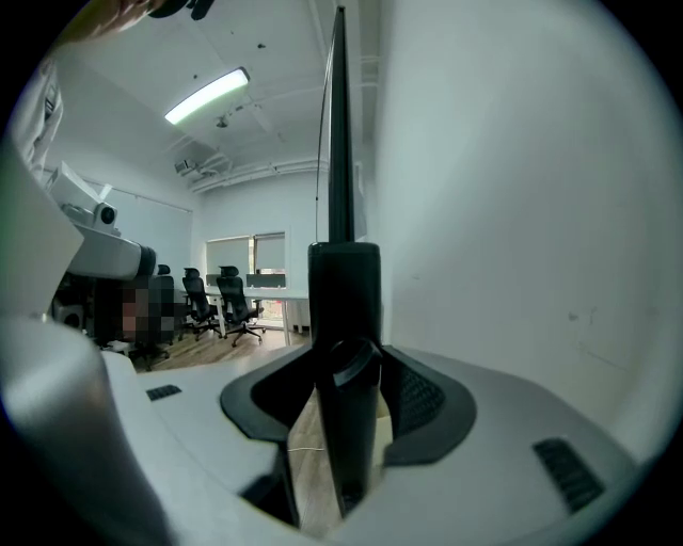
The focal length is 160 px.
- Give the depth of pixel <384, 195> relative to the camera.
- 1.68 metres
- Give the depth of pixel <226, 261> relative to the camera.
- 2.86 metres
- Give the depth of pixel <276, 137> relative to the camera.
- 2.26 metres
- Give the depth of pixel <200, 319> relative to the camera.
- 1.95 metres
- Give the depth of pixel <426, 189> relative to the camera.
- 0.65 metres
- Give the depth of pixel <312, 416> relative to the camera.
- 1.09 metres
